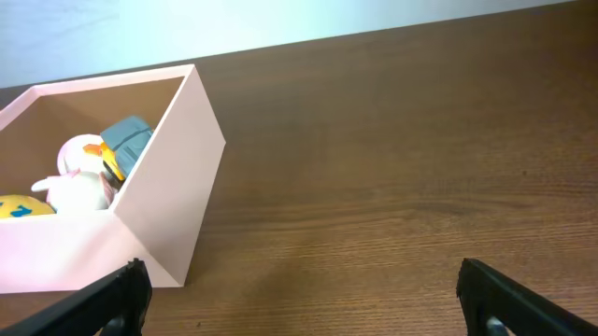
The gap from the gripper tips to the toy located at (x=20, y=205) is around 273 mm.
